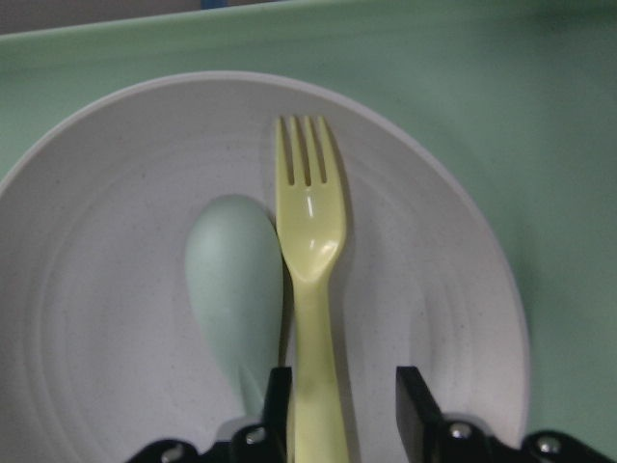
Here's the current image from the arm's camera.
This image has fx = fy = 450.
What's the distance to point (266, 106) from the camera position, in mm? 150 mm.
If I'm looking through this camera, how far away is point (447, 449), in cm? 10.7 cm.
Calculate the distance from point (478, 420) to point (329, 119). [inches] 4.0 in.
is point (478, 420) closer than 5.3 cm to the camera No.
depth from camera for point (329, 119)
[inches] 5.8 in.
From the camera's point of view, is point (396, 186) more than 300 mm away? No.
